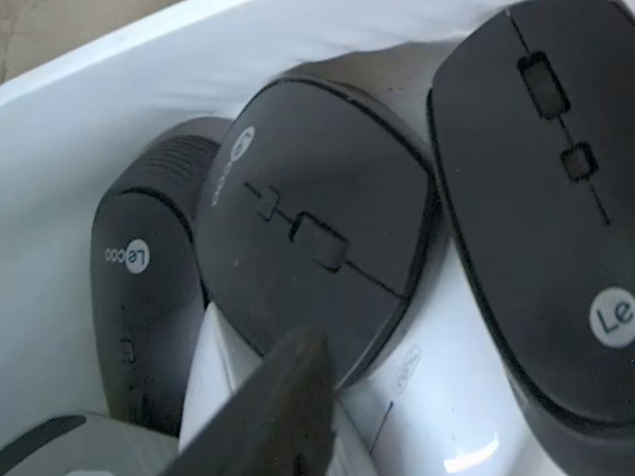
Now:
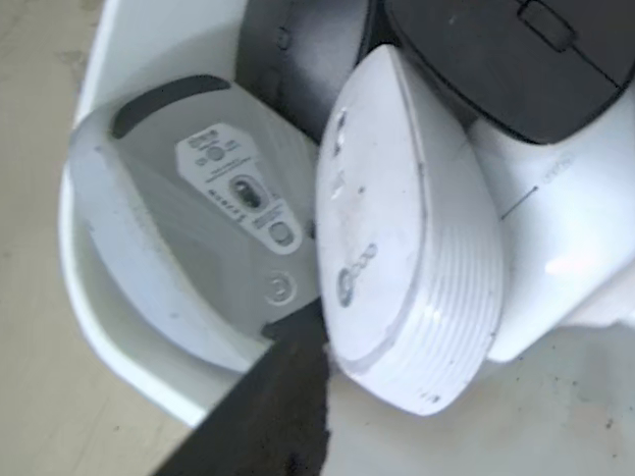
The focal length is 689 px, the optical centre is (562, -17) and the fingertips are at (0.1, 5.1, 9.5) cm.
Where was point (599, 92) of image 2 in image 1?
[384, 302]
